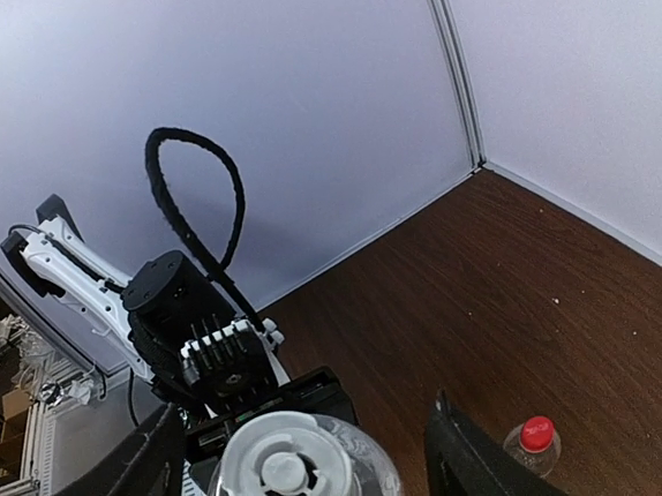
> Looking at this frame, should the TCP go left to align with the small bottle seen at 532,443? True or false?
false
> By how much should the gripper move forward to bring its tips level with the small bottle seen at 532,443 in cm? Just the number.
9.4
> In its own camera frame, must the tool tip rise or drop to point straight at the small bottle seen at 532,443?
down
